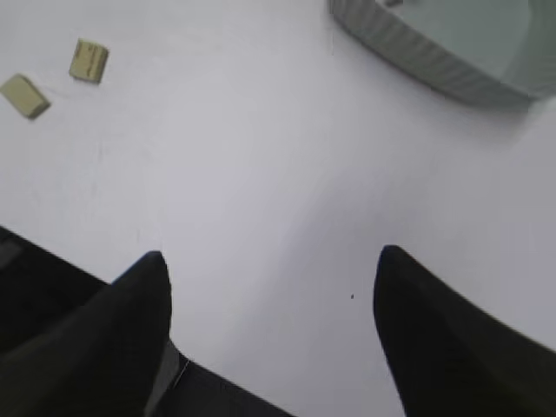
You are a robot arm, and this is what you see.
Q: Please report the distance between the lens and pixel column 201, row 321.
A: roughly 14.6 in
Q: Please report the distance between the lens and pixel column 270, row 353.
A: roughly 14.8 in
Q: Please report the distance between the lens and pixel column 308, row 80.
A: roughly 14.8 in
Q: Please report the distance between the lens and pixel column 122, row 188.
A: roughly 14.4 in
Q: Please report the distance between the lens and pixel column 187, row 168.
A: roughly 14.5 in
Q: Please report the distance between the lens and pixel column 241, row 36.
A: roughly 14.6 in
